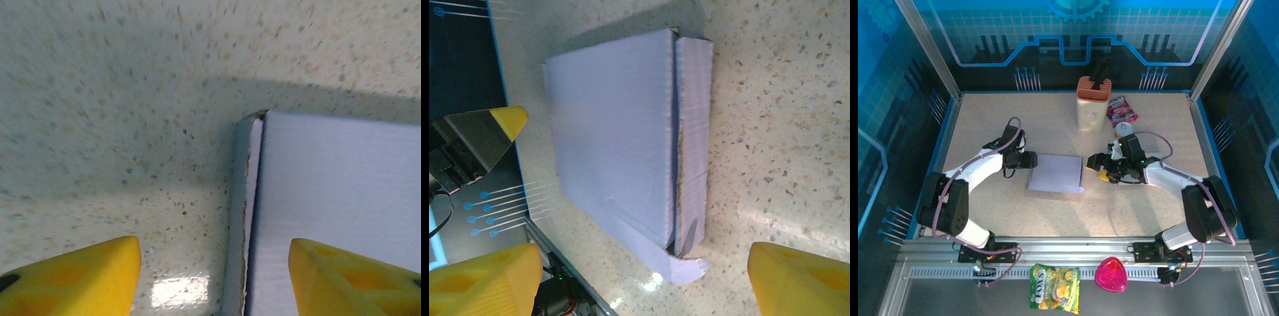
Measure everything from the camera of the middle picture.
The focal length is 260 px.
From the lens, the box at [613, 131] is about eight inches away.
Point [817, 57] is at a depth of four inches.
Point [707, 124] sits six inches from the camera.
